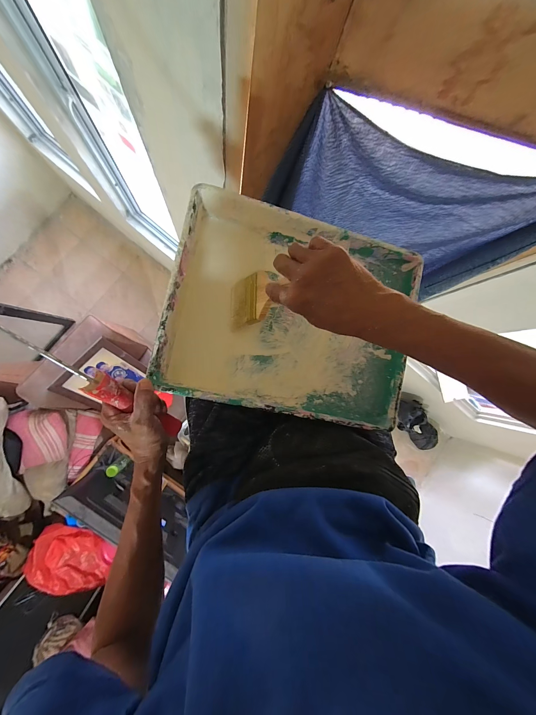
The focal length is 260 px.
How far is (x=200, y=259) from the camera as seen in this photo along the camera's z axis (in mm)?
395

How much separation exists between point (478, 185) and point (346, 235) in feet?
1.21

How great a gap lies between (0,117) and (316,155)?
189.0 cm

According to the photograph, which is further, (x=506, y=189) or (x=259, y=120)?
(x=506, y=189)

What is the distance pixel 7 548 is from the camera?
1.35 m

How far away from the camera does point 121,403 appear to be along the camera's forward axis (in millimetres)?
322

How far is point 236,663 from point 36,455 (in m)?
1.70

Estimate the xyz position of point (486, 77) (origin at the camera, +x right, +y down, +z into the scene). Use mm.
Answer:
(291, -373, 340)

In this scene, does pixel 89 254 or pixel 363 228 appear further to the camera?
pixel 89 254

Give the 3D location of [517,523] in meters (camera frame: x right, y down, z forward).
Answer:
(0.216, 0.144, 0.221)

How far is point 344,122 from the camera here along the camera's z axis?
424mm

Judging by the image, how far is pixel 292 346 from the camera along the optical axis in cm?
39.8

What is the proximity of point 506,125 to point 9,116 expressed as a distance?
1997 millimetres

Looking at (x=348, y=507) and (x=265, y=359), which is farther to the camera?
(x=265, y=359)

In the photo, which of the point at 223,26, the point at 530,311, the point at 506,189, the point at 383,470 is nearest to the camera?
the point at 383,470

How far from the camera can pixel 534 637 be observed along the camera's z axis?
16.0 cm

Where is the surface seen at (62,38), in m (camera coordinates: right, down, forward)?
(-0.524, -0.814, 0.651)

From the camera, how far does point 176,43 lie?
0.39m

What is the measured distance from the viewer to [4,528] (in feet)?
4.38

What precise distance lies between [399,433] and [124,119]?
8.529 feet

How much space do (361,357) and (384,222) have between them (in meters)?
0.44

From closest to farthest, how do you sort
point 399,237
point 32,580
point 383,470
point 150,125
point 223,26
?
point 383,470 < point 223,26 < point 150,125 < point 399,237 < point 32,580

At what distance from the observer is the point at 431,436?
2103 mm
